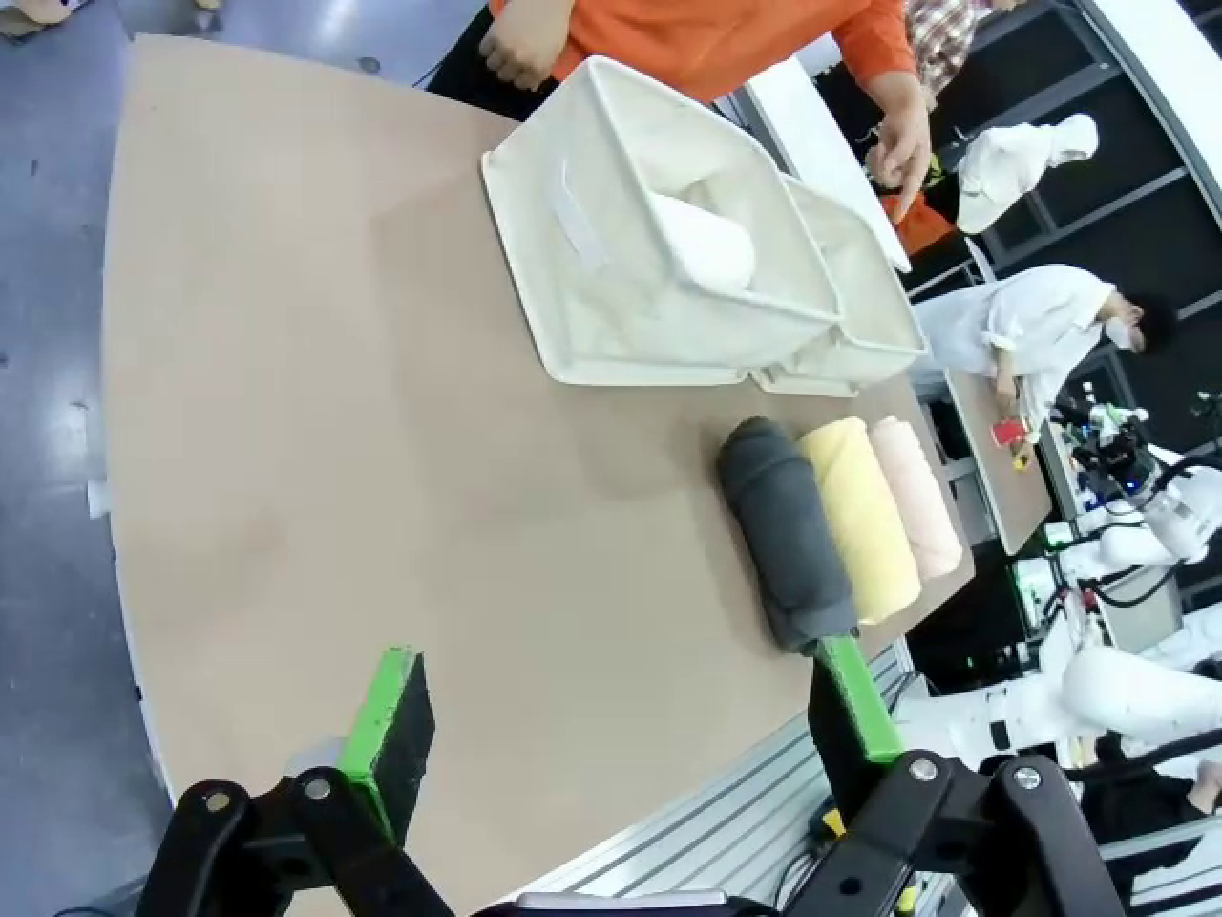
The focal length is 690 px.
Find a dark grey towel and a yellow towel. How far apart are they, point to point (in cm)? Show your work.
Dark grey towel: at (766, 476), depth ≈ 57.2 cm
Yellow towel: at (860, 505), depth ≈ 68.9 cm
Difference in the image plane ≈ 13.3 cm
Depth difference = 68.9 − 57.2 = 11.7 cm
Distance = √(difference in the image plane² + depth difference²) = √(13.3² + 11.7²) = 17.7 cm
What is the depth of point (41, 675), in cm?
74.5
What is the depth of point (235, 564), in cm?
30.3
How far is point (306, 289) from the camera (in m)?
0.385
